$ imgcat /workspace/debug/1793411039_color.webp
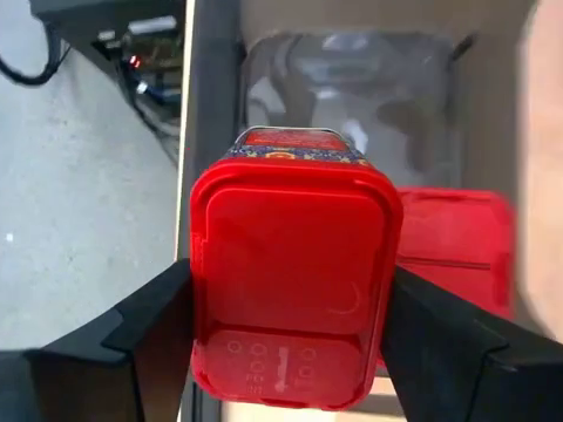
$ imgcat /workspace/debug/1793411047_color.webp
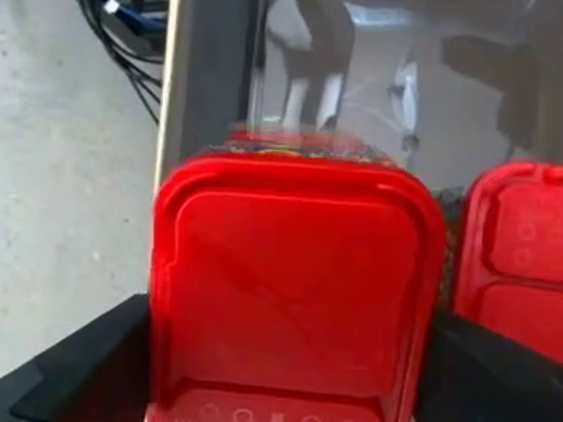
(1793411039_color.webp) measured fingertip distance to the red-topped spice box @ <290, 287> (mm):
22
